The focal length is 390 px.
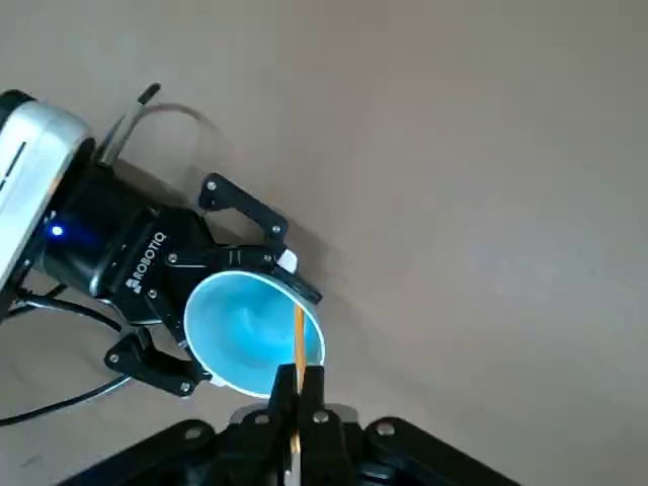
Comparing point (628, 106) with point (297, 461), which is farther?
point (628, 106)

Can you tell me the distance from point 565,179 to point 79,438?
0.44m

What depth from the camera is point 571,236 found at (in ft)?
0.95

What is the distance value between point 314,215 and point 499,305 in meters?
0.16

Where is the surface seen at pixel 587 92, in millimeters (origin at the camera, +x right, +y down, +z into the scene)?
(191, -111, 283)

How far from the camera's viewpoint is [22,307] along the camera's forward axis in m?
0.26

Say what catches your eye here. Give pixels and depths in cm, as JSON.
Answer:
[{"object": "brush", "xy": [298, 355], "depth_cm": 19.3}]

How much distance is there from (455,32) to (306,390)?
27.7cm

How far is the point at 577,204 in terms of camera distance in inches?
11.33

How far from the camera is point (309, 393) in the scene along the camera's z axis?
0.408 ft

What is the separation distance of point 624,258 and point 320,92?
25.7 centimetres

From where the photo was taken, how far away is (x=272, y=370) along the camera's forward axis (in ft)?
0.84

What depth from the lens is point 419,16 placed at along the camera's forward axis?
0.940 feet

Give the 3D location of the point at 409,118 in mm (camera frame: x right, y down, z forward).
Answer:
(63, -94, 291)

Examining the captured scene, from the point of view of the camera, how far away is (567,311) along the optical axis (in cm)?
29.3

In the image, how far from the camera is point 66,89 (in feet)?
1.00

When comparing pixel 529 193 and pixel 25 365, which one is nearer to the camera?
pixel 529 193

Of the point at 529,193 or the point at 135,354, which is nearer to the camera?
the point at 135,354
